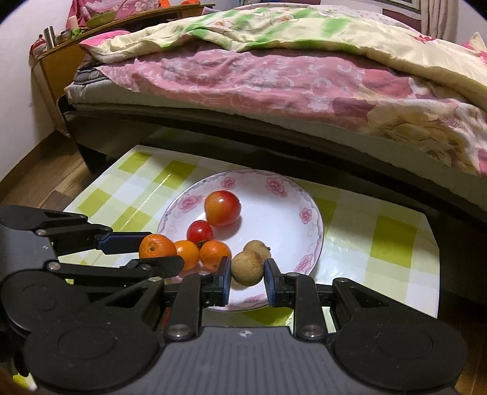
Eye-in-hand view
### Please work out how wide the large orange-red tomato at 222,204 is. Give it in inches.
1.6

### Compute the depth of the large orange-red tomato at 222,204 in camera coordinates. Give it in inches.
10.0

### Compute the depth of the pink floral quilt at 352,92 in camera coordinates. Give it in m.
0.194

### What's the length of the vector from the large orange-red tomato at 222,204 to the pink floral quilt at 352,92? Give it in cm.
19.0

